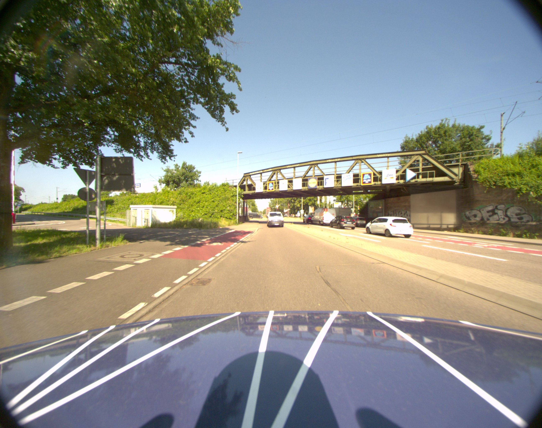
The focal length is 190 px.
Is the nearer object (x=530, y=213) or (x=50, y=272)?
(x=50, y=272)

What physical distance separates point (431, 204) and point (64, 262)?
27569 millimetres

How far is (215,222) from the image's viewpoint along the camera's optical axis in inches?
802

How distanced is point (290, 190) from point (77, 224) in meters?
27.3

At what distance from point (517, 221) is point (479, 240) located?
274cm

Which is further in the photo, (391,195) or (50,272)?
(391,195)

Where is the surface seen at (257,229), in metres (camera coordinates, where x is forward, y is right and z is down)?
(20.60, -1.57, 1.43)

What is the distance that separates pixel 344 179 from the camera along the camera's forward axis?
922 inches

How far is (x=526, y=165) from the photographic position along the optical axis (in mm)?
14442

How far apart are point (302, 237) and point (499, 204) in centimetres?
1562

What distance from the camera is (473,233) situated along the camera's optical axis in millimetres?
16361

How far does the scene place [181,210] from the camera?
29.2m

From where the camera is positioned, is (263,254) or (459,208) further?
(459,208)

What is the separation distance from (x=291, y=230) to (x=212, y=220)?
10.6 m

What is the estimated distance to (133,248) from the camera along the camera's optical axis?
8435 millimetres

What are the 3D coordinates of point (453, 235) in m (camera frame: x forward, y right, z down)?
(16.61, 15.78, 1.64)

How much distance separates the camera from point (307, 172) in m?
26.3

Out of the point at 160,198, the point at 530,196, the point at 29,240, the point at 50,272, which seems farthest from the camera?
the point at 160,198

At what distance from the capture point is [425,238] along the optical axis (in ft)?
46.8

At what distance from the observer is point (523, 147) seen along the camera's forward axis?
15.8 m

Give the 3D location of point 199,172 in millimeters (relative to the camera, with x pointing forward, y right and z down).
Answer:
(73626, -28147, -16689)

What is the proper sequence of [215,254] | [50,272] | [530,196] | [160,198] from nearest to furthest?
[50,272] → [215,254] → [530,196] → [160,198]

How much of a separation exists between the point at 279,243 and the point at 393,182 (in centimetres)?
1707
